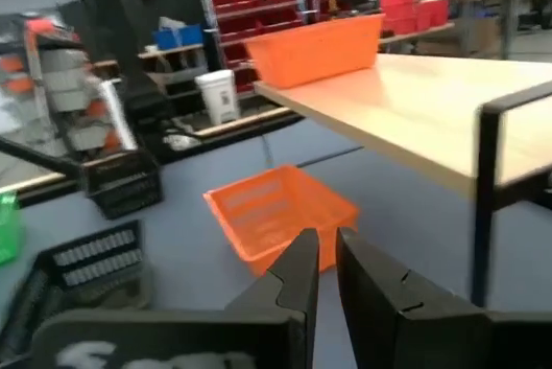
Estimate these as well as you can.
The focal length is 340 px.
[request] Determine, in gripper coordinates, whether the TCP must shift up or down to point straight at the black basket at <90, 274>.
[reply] Down
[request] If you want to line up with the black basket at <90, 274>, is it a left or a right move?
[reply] left
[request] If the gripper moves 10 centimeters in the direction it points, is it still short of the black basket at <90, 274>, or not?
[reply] Yes
